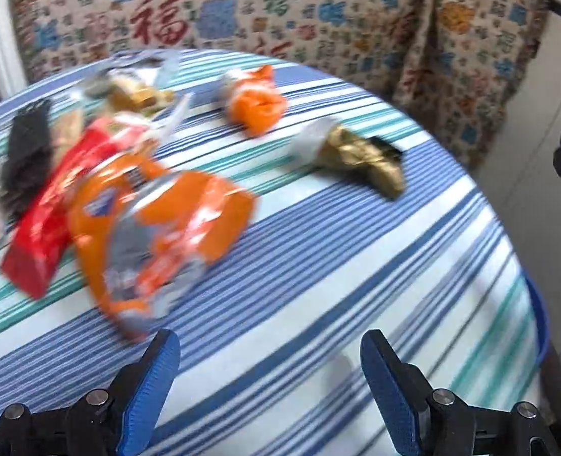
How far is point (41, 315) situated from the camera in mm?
118

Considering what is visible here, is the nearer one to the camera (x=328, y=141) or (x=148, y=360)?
(x=148, y=360)

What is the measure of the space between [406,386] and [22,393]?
0.520 ft

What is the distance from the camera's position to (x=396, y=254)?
0.178 metres

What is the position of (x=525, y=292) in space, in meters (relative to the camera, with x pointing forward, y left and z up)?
(0.176, -0.185, -0.044)

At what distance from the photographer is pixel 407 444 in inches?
2.40

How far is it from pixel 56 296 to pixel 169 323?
6.5 cm

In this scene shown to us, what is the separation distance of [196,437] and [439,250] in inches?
7.00

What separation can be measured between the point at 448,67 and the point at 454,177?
56.6cm

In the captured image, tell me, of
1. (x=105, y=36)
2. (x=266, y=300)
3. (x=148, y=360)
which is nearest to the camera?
(x=148, y=360)

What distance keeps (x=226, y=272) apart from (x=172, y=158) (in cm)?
9.9

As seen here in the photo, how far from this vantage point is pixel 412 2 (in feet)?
1.951

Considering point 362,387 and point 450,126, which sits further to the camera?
point 450,126

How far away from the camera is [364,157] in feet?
0.680

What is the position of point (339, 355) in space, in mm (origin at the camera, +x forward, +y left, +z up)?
(131, -27, -57)

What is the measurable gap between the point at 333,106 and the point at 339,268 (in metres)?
0.198

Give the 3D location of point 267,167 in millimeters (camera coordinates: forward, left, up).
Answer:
(214, 9, 42)

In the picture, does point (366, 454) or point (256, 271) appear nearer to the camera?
point (366, 454)

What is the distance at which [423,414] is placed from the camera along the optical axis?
0.063 meters

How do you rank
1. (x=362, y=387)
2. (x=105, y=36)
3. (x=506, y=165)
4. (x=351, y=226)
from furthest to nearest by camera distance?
(x=506, y=165), (x=105, y=36), (x=351, y=226), (x=362, y=387)

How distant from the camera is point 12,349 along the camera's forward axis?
4.00 inches

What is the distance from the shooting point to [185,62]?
12.61 inches

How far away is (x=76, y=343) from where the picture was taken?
0.113m
